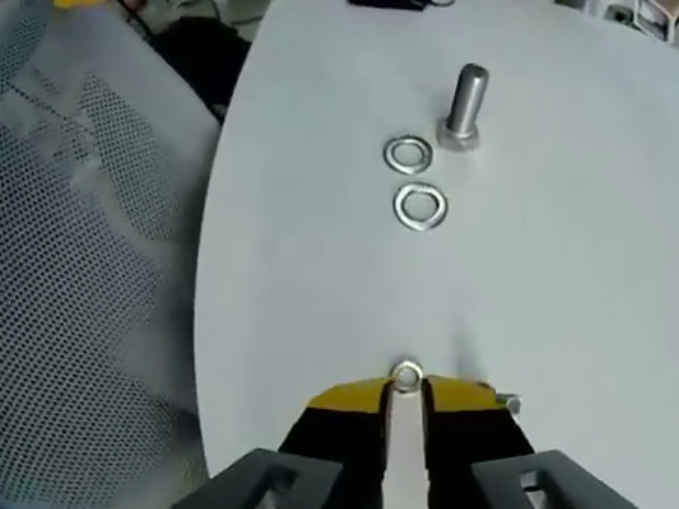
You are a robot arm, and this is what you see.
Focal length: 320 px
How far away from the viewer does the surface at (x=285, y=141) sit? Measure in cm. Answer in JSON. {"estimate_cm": 23.8}
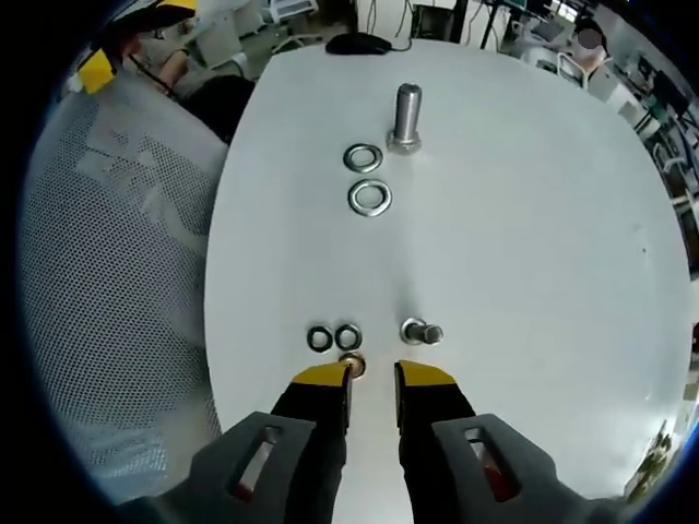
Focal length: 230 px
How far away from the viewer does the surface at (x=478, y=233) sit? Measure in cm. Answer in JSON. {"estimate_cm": 17.1}
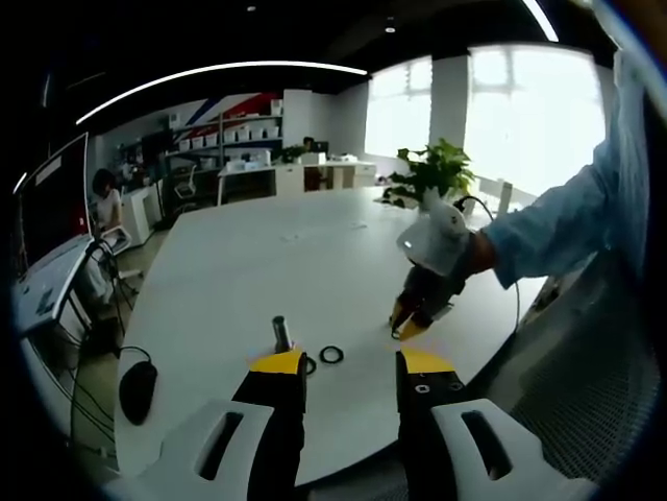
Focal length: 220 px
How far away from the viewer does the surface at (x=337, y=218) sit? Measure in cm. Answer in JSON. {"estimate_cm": 83.1}
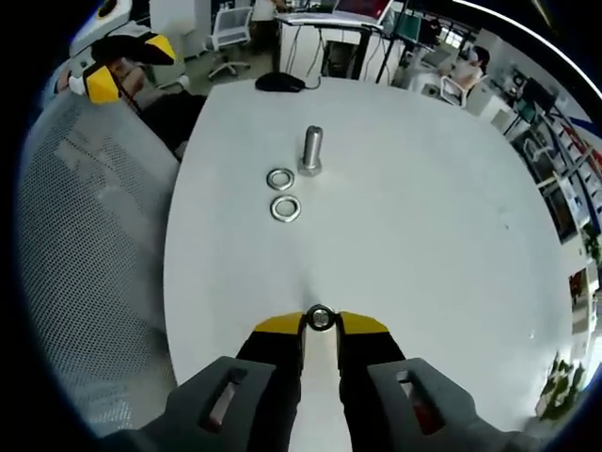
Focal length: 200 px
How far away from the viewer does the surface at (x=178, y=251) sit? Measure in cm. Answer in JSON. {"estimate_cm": 18.8}
